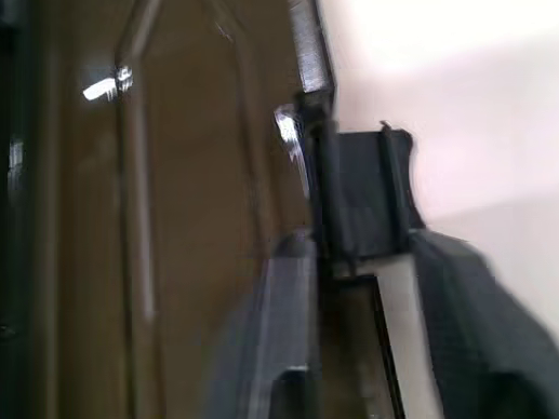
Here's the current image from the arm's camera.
the point at 20,170 distance to camera:
12 centimeters
real distance the point at 452,198 to the point at 106,158:
10 centimeters
direct distance the point at 20,170–the point at 52,145:
1 centimeter
real distance the point at 65,149 to the point at 282,287:
9 centimeters
the point at 65,149 distance from lens:
12 centimeters
